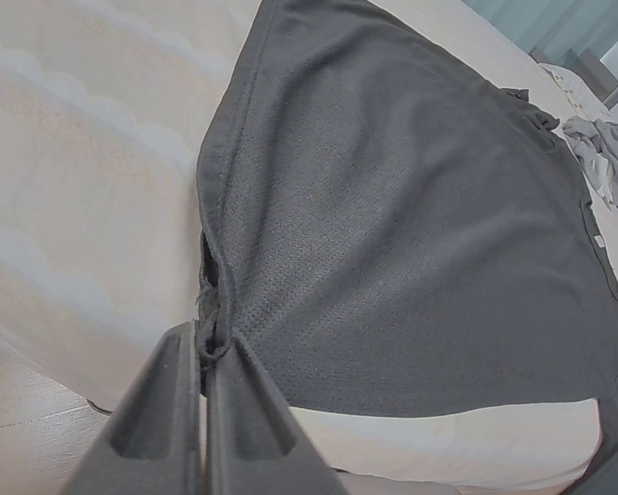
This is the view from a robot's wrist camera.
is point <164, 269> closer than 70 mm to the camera no
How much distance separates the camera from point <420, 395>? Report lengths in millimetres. about 162 mm
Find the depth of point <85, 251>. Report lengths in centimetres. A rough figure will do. about 10 cm
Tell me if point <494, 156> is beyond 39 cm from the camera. no
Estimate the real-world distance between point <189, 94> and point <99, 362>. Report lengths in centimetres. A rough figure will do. about 14 cm
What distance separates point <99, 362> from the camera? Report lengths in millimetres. about 123 mm
